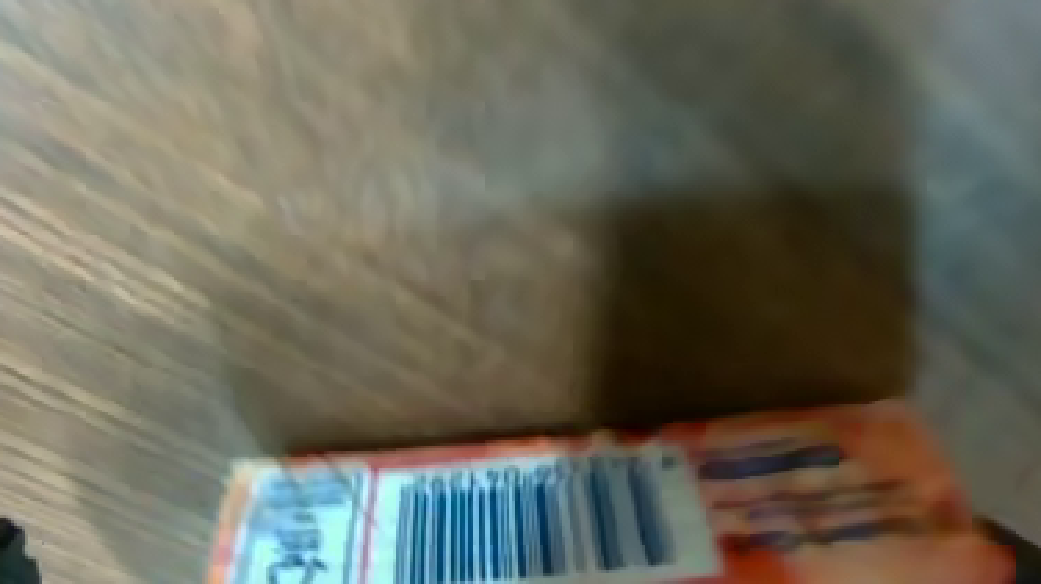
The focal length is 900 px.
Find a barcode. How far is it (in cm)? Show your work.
Position in the image: (519, 524)
Edge pixels: (371, 537), (702, 512)
Size in pixels = √((702 − 371)² + (537 − 512)²) = 332 px
True size ≈ 3.2 cm
Depth = focal length × true size ÷ size in pixels = 900 × 3.2 ÷ 332 = 8.7 cm
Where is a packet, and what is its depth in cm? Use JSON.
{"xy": [721, 579], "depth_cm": 8.0}
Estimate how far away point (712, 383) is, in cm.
9.9
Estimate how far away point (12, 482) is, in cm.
10.8
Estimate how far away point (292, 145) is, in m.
0.080
